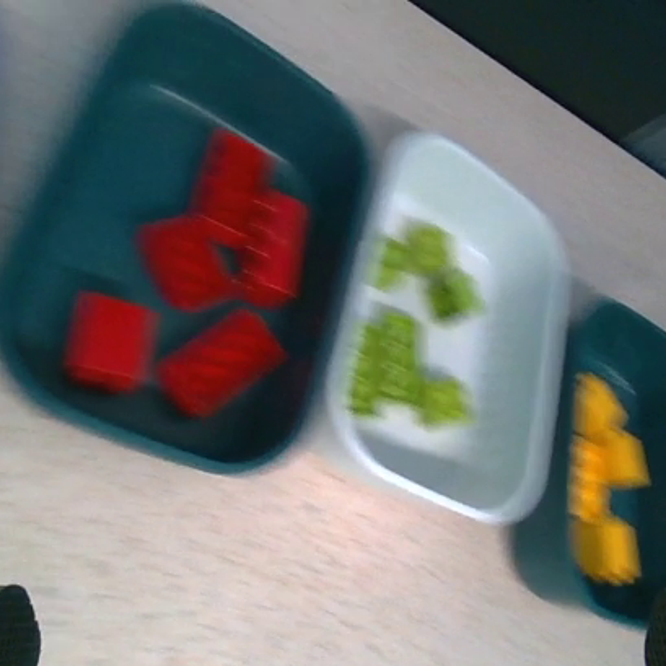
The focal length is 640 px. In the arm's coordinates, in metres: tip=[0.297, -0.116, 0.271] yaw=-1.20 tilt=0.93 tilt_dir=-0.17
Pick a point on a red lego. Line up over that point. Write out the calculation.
Red lego: pixel (113, 333)
Spot straight below the gripper: (36, 584)
Gap right in the image ≈ 0.015 m
Gap up in the image ≈ 0.121 m
Image right, in the arm's axes = (cos(yaw), sin(yaw)) = (cos(-1.20), sin(-1.20)) = (0.362, -0.932)
Image up, in the arm's axes = (-sin(yaw), cos(yaw)) = (0.932, 0.362)
Move = gap right × image right + gap up × image up = 0.015 × (0.362, -0.932) + 0.121 × (0.932, 0.362) = (0.118, 0.030) m
Target = tip + move = (0.297, -0.116) + (0.118, 0.030) = (0.415, -0.086) m
Distance to move = √(0.118² + 0.030²) = 0.122 m
Lined up before the move (within 0.02 m)? 0.122 ≥ 0.02, so no
